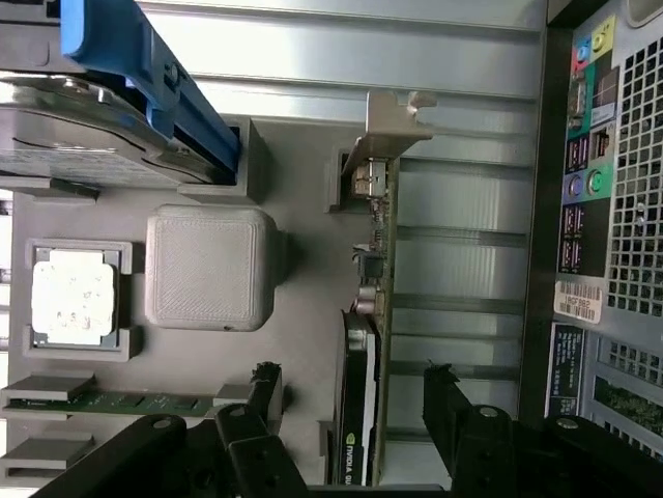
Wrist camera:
Point (406,132) vs point (120,162), which is nearer the lens? Reply in plain English. It's point (406,132).
Do you think point (478,420) or the edge-standing gpu located at (358,415) is closer to the camera? Reply in plain English. The nearer one is point (478,420).
Can you tell how far point (445,85) is from the camera? Reply in plain English. Roughly 0.236 meters.
Taking 0.094 meters as the threshold, is point (623,32) beyond it from the camera? Write 1 for yes and 0 for no. 1
Point (381,394) — depth? Reply in plain English. About 0.163 meters.
How far is the edge-standing gpu located at (358,415) to point (200,208)? Reply in plain English. roughly 0.107 meters
Checking: how far is point (445,85) from point (623,32)? Reply in plain English. It comes to 0.084 meters.
Distance of point (200,208) from the lens? Reply in plain English. Roughly 0.093 meters.
